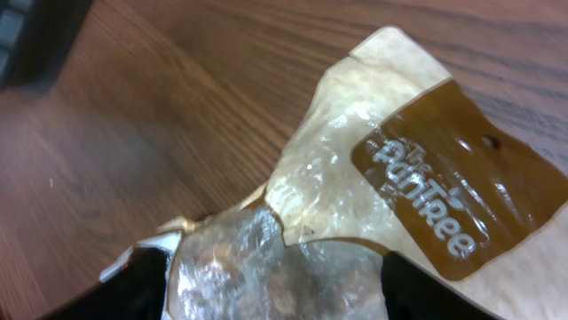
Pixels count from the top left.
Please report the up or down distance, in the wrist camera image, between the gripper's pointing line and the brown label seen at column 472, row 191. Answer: Up: 1.1 cm.
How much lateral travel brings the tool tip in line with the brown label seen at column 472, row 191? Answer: Right: 7.8 cm.
